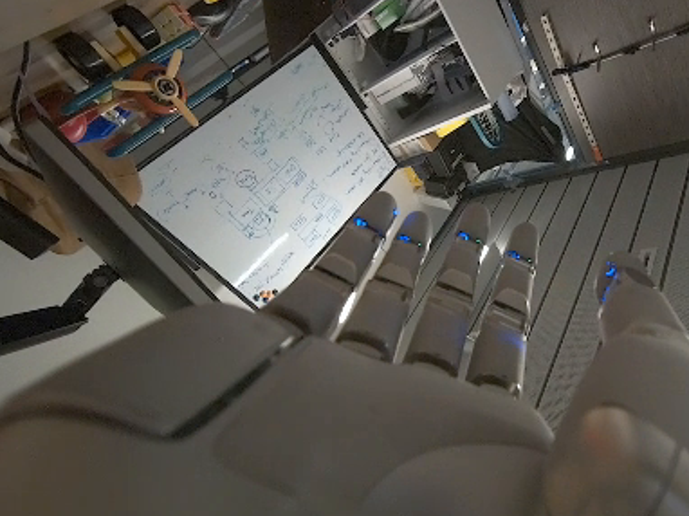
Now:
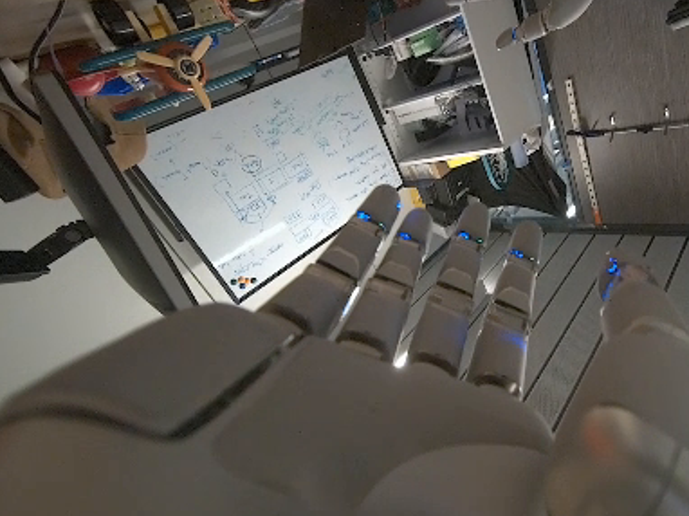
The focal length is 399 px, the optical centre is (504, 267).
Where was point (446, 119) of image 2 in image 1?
[426, 88]
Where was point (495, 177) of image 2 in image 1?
[487, 137]
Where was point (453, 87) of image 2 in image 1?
[427, 52]
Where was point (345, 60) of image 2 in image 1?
[312, 50]
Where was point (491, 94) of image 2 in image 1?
[467, 50]
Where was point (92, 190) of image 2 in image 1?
[111, 231]
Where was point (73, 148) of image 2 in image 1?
[79, 192]
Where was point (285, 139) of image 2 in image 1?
[273, 146]
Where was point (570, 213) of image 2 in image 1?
[569, 156]
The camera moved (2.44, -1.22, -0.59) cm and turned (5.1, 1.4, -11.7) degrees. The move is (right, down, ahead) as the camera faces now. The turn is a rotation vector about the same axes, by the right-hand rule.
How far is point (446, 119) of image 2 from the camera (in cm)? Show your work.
Match in image 1: (426, 88)
Lens distortion: small, but non-square pixels can throw off triangulation
Estimated depth ~ 257.7 cm
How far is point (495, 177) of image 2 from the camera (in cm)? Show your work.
Match in image 1: (487, 137)
Lens distortion: small, but non-square pixels can throw off triangulation
Estimated depth ~ 259.6 cm
